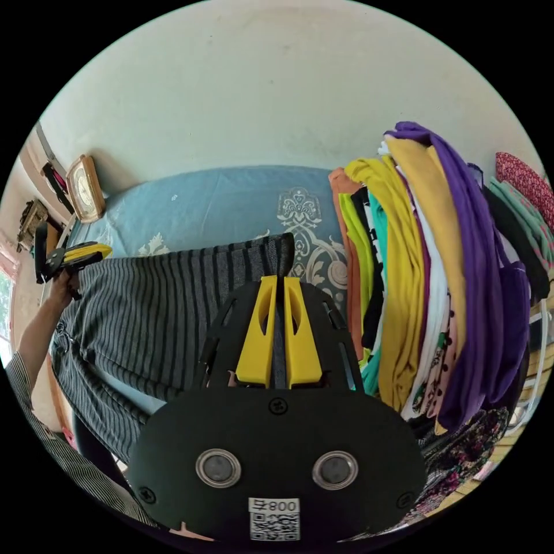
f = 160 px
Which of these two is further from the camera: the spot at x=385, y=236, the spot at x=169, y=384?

the spot at x=169, y=384

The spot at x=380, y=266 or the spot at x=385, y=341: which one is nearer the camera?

the spot at x=385, y=341

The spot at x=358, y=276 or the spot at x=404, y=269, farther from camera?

the spot at x=358, y=276

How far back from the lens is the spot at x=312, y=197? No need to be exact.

35 cm

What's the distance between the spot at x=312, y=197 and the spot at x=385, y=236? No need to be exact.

25 cm

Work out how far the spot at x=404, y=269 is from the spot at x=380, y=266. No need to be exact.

5 cm

